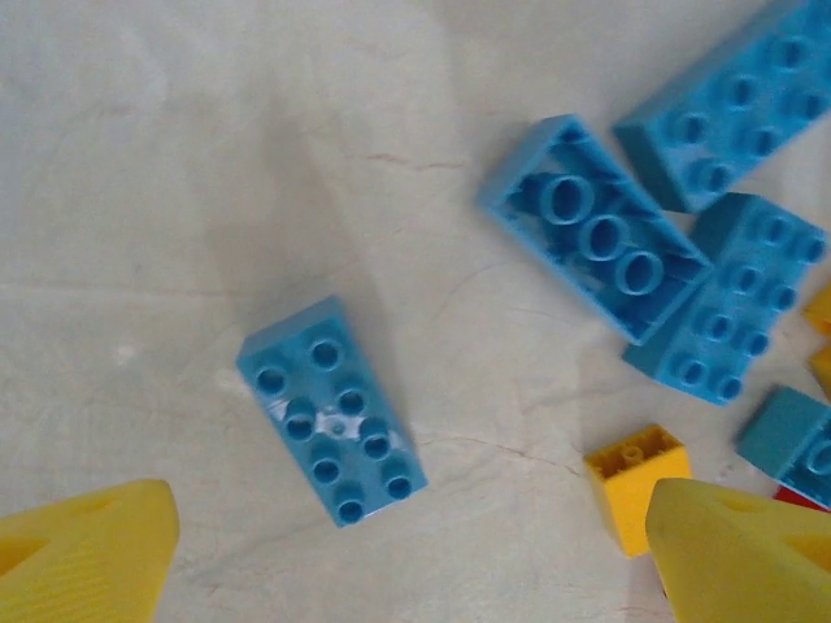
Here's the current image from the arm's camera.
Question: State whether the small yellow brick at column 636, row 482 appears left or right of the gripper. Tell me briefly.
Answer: Looks like right.

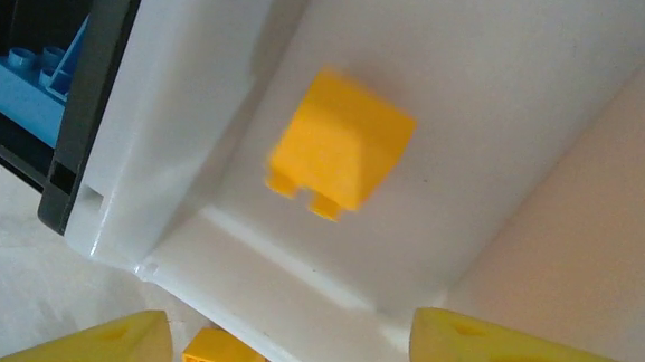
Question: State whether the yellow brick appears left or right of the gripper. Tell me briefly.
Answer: Looks like right.

